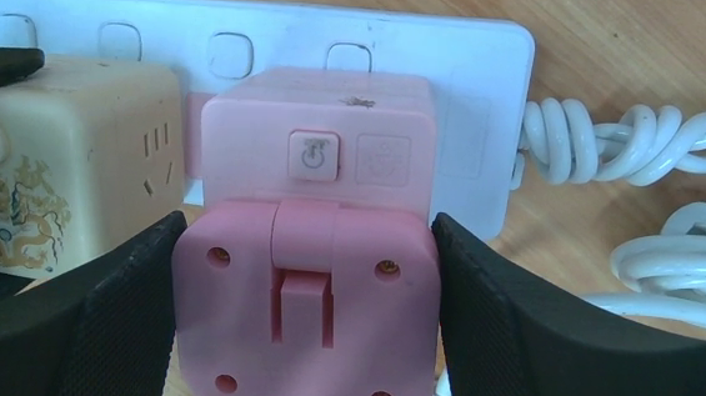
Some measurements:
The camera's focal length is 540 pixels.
**Question:** Sharing only one half of the picture, left or right, which half would mostly leave out the long white power strip?
**Answer:** right

**Question:** In an unaltered print of this photo, which half, right or left, should you tell a friend to check for the long white power strip?
**Answer:** left

**Question:** Trimming the image from the bottom edge upward, which of the pink plug or the long white power strip stays visible longer?
**Answer:** the long white power strip

